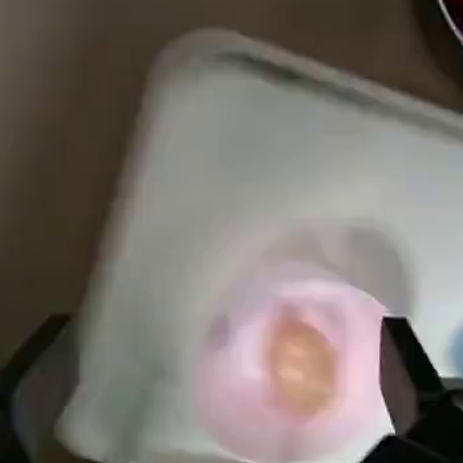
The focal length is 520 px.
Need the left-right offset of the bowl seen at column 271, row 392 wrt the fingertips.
0.5 inches right.
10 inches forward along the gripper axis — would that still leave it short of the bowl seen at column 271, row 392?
No.
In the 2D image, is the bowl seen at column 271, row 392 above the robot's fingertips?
No.
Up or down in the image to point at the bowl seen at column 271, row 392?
Down.
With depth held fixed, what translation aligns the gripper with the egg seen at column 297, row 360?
1.1 inches right, 3.5 inches down.
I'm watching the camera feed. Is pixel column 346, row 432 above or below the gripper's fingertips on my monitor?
Below.
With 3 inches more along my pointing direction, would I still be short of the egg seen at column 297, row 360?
Yes.
